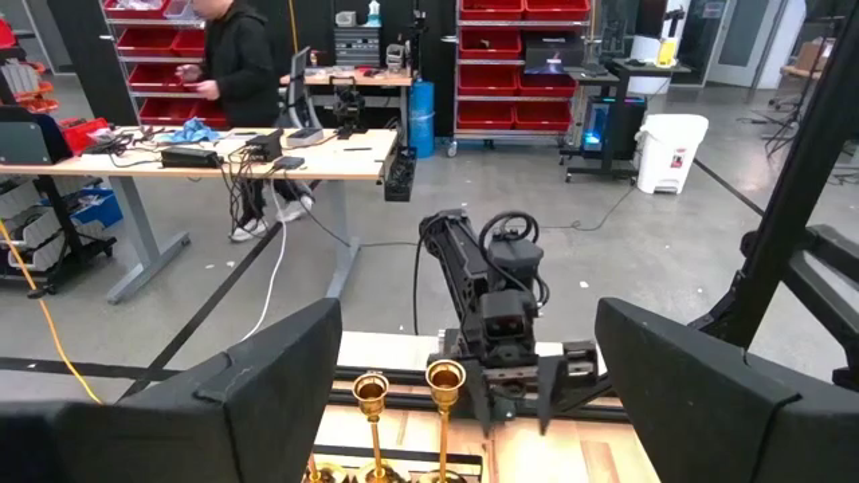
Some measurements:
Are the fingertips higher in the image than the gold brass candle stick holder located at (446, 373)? Yes
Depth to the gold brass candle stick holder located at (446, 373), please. 485 millimeters
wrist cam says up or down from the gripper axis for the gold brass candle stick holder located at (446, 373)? Down
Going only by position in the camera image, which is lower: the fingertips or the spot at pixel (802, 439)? The spot at pixel (802, 439)
